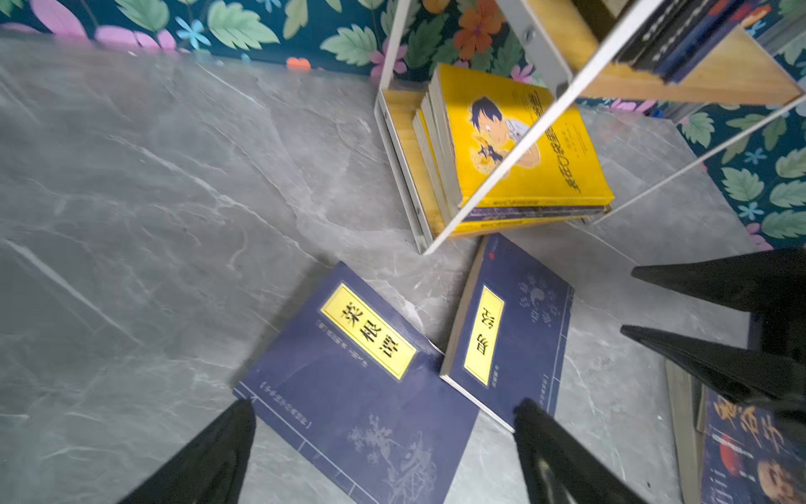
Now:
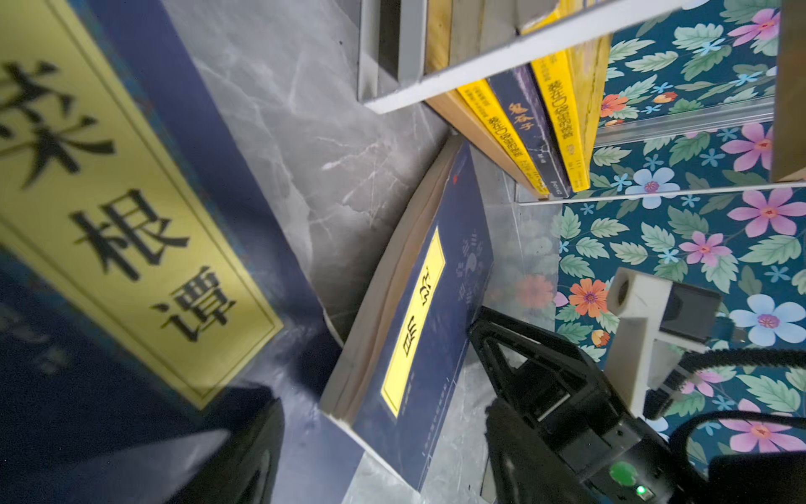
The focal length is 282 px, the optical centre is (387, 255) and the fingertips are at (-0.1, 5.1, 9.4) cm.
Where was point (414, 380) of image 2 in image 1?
[495, 367]
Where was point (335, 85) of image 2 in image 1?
[409, 256]
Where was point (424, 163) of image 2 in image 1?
[470, 255]
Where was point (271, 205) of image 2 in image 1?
[398, 310]
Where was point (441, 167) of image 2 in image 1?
[479, 254]
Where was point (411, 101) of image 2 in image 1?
[438, 244]
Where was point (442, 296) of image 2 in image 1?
[510, 321]
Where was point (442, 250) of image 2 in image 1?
[497, 295]
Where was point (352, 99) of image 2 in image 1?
[417, 255]
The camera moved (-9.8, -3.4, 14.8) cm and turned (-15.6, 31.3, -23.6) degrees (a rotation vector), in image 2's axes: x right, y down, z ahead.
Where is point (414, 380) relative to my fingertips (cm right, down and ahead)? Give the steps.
Same point in image 1: (495, 367)
Lens distortion: small
Without the rotation = (495, 367) rotated by (15.6, -31.3, 23.6) degrees = (303, 284)
Disparity in x = 303 - 414 = -111 px
Pixels from centre = 303 - 387 = -84 px
Depth = (focal length · move right - pixels from centre · move ahead) / disparity = (282 · (-9.8) - (-84) · 14.8) / (-111) = (-2763.6 - (-1243.2)) / (-111) = -1520.4 / (-111) = 13.7 cm
Right of the camera ≈ 1.4 cm
Down from the camera ≈ 5.7 cm
Offset = (right, down, depth) - fingertips = (1.4, 5.7, 13.7) - (-0.1, 5.1, 9.4) = (1.5, 0.6, 4.3) cm
Between the fingers? no
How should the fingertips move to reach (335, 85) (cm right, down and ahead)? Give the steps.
Same point in image 1: (409, 256)
Lens distortion: small
Without the rotation = (409, 256) rotated by (15.6, -31.3, 23.6) degrees = (261, 148)
Disparity in x = 261 - 335 = -74 px
Pixels from centre = 261 - 387 = -126 px
Depth = (focal length · move right - pixels from centre · move ahead) / disparity = (282 · (-9.8) - (-126) · 14.8) / (-74) = (-2763.6 - (-1864.8)) / (-74) = -898.8 / (-74) = 12.1 cm
Right of the camera ≈ -2.2 cm
Down from the camera ≈ -6.8 cm
Offset = (right, down, depth) - fingertips = (-2.2, -6.8, 12.1) - (-0.1, 5.1, 9.4) = (-2.1, -11.9, 2.7) cm
Between the fingers? no
